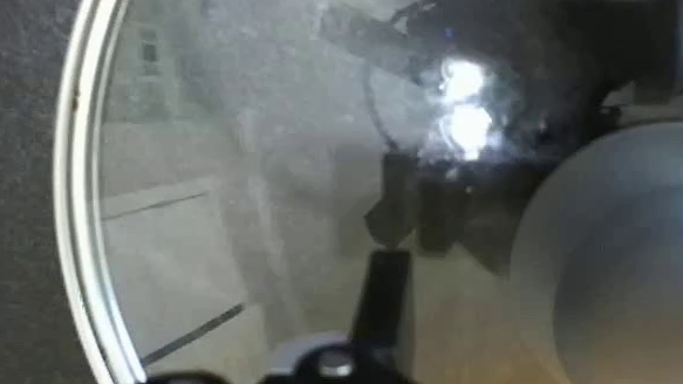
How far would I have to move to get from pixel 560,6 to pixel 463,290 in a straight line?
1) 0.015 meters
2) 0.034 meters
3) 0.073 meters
3) 0.073 meters
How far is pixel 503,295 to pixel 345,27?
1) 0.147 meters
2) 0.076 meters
2) 0.076 meters
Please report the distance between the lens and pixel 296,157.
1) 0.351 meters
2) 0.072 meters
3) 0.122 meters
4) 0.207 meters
4) 0.207 meters
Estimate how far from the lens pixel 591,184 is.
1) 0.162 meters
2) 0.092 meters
1) 0.162 meters
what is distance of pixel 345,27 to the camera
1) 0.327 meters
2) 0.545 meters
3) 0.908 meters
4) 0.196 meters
4) 0.196 meters
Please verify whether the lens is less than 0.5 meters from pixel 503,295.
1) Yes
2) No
1) Yes
